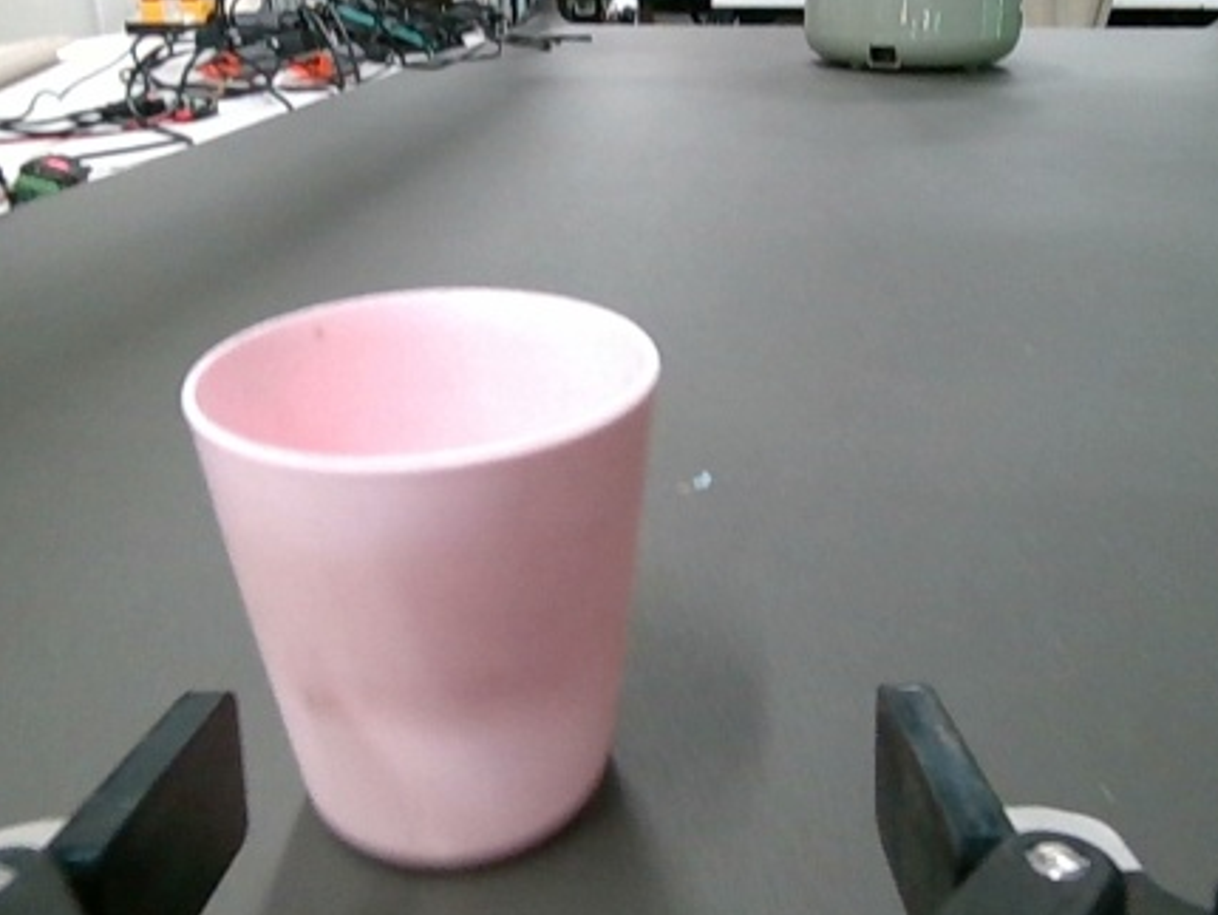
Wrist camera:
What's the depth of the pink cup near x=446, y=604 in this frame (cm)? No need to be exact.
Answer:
About 16 cm.
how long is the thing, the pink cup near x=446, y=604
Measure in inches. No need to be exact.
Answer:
About 4 in.
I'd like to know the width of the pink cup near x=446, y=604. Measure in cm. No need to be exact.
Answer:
About 6 cm.
